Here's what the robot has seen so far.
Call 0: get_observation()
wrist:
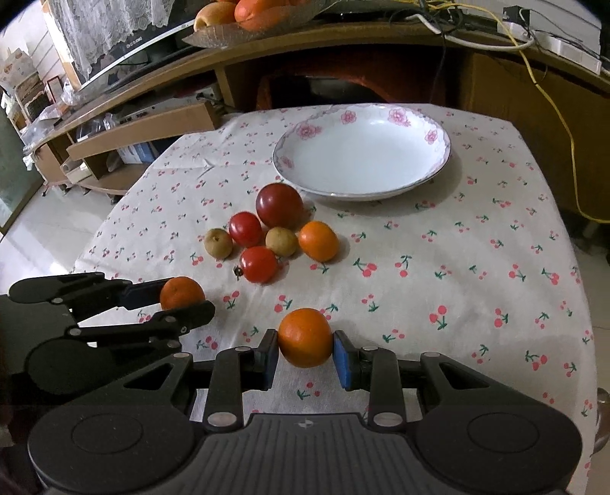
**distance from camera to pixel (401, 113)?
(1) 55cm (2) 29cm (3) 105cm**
2

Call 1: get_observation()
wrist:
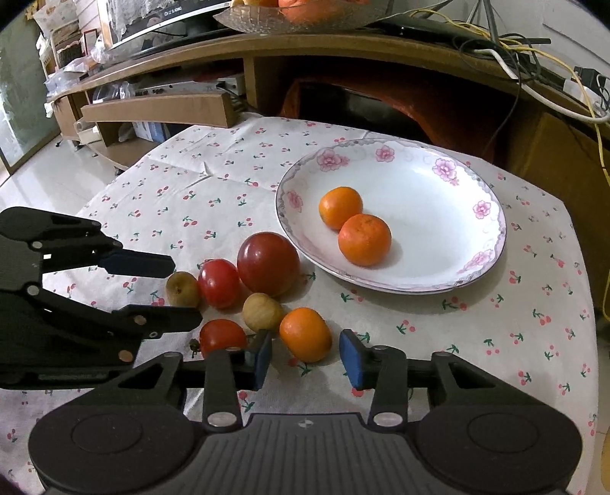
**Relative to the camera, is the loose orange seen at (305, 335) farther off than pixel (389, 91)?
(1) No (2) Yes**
1

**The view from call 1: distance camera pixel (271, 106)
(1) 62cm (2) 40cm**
2

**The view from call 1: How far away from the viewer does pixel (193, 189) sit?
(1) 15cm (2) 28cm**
2

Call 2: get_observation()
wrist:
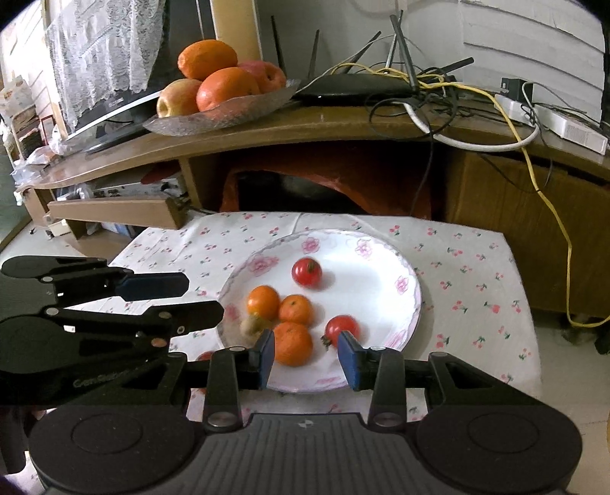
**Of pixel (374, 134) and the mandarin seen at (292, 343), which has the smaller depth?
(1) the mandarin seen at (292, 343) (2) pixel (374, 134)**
1

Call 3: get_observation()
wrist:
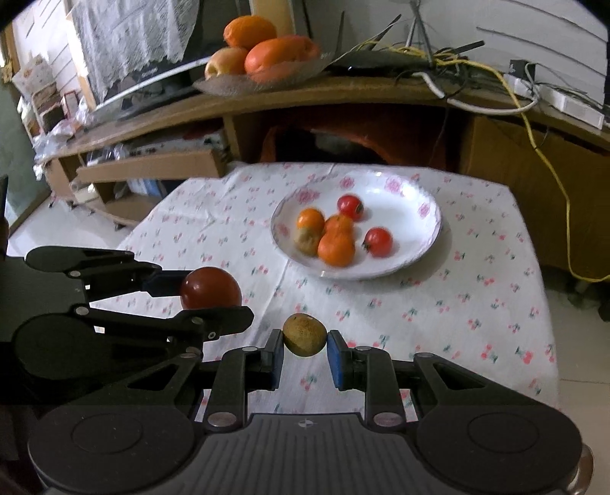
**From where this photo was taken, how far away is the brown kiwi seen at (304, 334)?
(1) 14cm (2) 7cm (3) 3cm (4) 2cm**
1

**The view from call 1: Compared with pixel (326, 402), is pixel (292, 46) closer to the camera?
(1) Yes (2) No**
2

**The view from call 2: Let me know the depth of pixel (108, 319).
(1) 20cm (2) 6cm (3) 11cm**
3

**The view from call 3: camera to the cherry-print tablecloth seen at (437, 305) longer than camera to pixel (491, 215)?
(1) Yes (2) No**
2

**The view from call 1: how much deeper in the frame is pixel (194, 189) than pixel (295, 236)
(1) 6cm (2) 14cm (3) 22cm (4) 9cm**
4

